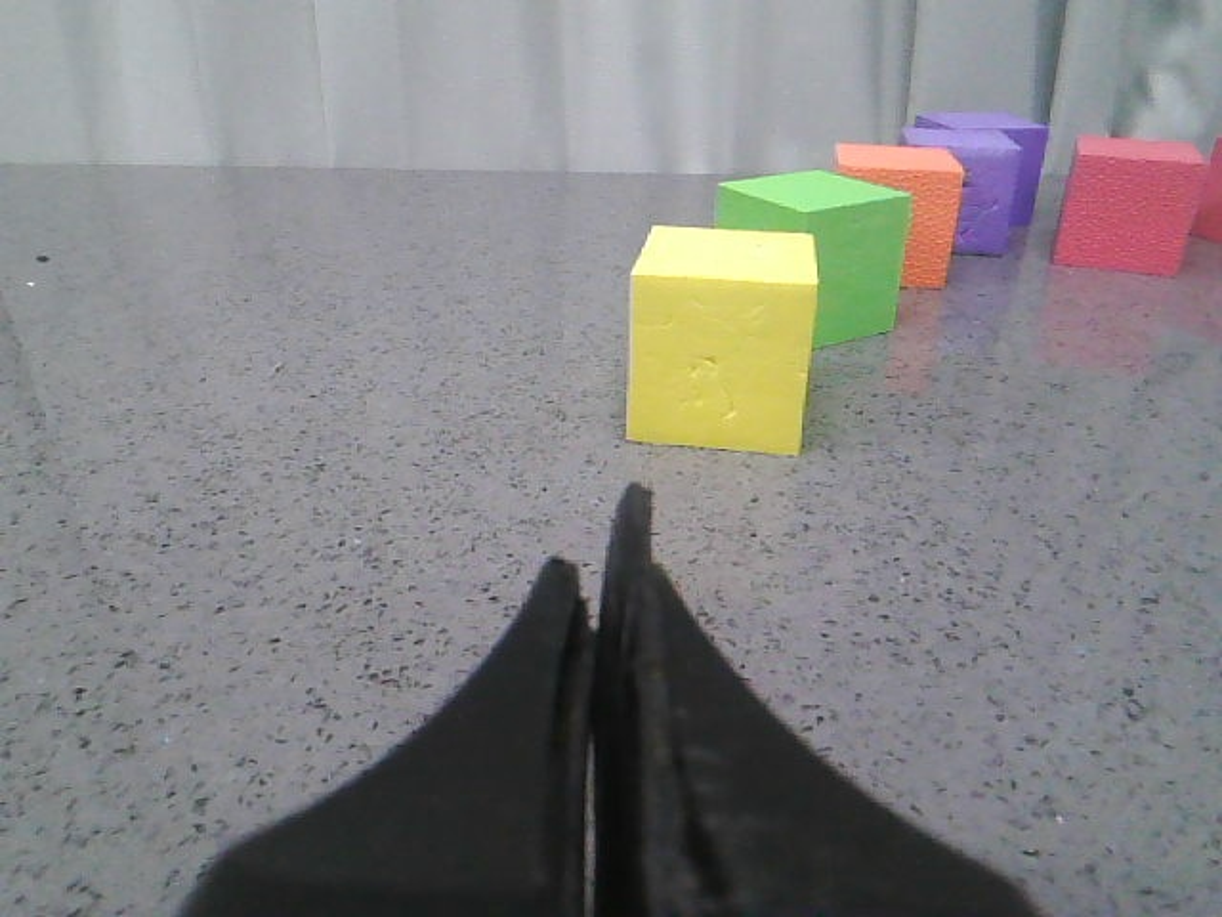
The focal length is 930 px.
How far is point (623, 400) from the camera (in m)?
0.360
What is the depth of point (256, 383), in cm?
37.1
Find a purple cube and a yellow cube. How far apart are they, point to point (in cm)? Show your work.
Purple cube: pixel (990, 157), depth ≈ 51.2 cm
Yellow cube: pixel (722, 297), depth ≈ 30.0 cm
Difference across the image ≈ 19.8 cm
Depth difference = 51.2 - 30.0 = 21.2 cm
Total distance = sqrt(difference across the image^2 + depth difference^2) = sqrt(19.8^2 + 21.2^2) = 29.0 cm
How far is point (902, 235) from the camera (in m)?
0.409
